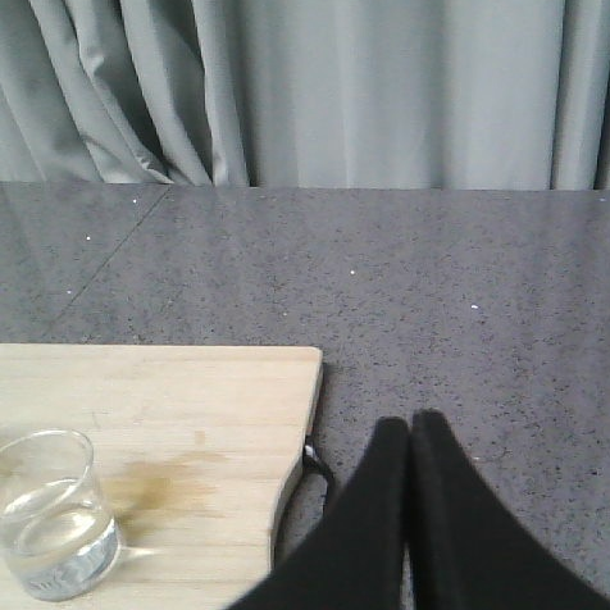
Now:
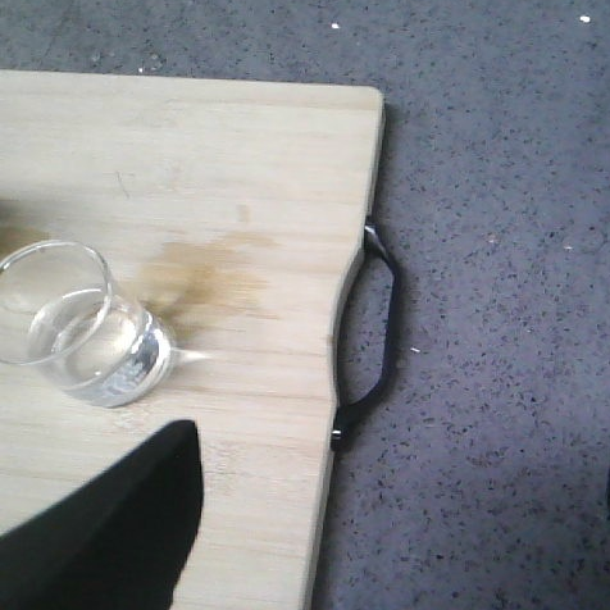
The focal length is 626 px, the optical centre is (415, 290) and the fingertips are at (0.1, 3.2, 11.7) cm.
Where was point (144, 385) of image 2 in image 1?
[91, 578]
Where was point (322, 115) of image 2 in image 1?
[272, 366]
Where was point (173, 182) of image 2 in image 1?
[141, 417]
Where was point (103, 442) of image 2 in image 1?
out of view
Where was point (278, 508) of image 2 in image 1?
out of view
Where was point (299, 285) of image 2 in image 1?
[244, 489]
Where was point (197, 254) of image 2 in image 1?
[155, 469]
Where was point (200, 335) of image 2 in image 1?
[150, 534]
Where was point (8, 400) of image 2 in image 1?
out of view
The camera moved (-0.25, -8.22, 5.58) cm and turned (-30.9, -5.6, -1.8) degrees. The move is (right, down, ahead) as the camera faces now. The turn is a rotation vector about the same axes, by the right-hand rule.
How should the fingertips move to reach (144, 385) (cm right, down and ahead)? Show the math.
In image 1: (91, 578)
Lens distortion: small
Corrected for the turn = (91, 578) rotated by (30.9, 5.6, 1.8) degrees = (186, 210)
Disparity in y = 210 - 385 = -175 px
Pixels from centre = 210 - 290 = -80 px
Depth = (focal length * move down - pixels from centre * move ahead) / disparity = (626 * (-8.22) - (-80) * 5.58) / (-175) = (-5145.72 - (-446.4)) / (-175) = -4699.32 / (-175) = 26.9 cm
Right of the camera ~ -11.5 cm
Down from the camera ~ 4.0 cm
From the fingertips = (right, down, depth) - fingertips = (-11.5, 4.0, 26.9) - (0.1, 3.2, 11.7) = (-11.6, 0.8, 15.2) cm
Would closing now pinch that exact spot? no
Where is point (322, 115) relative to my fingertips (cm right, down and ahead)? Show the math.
In image 1: (272, 366)
Lens distortion: small
Corrected for the turn = (272, 366) rotated by (30.9, 5.6, 1.8) degrees = (330, 9)
Disparity in y = 9 - 115 = -106 px
Pixels from centre = 9 - 290 = -281 px
Depth = (focal length * move down - pixels from centre * move ahead) / disparity = (626 * (-8.22) - (-281) * 5.58) / (-106) = (-5145.72 - (-1567.98)) / (-106) = -3577.74 / (-106) = 33.8 cm
Right of the camera = (x - centre x) * depth / focal length = (322 - 415) * 33.8 / 626 = -5.0 cm
Down from the camera = (y - centre y) * depth / focal length = (115 - 290) * 33.8 / 626 = -9.4 cm
From the fingertips = (right, down, depth) - fingertips = (-5.0, -9.4, 33.8) - (0.1, 3.2, 11.7) = (-5.1, -12.6, 22.1) cm
Would closing now pinch that exact spot? no
